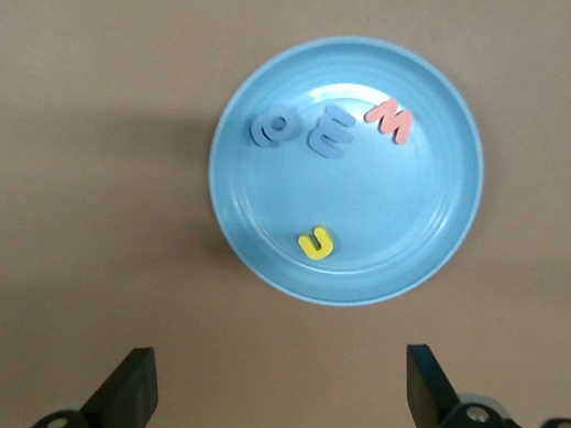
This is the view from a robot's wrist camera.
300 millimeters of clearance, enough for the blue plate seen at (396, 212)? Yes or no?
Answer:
Yes.
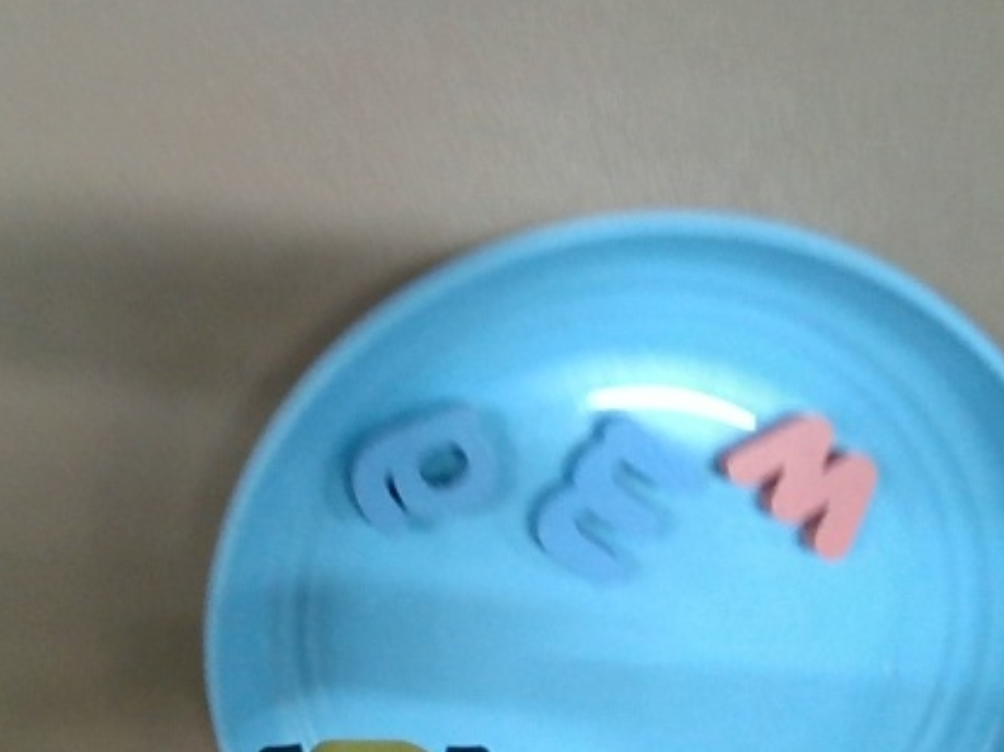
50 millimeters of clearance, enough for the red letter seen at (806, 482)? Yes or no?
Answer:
Yes.
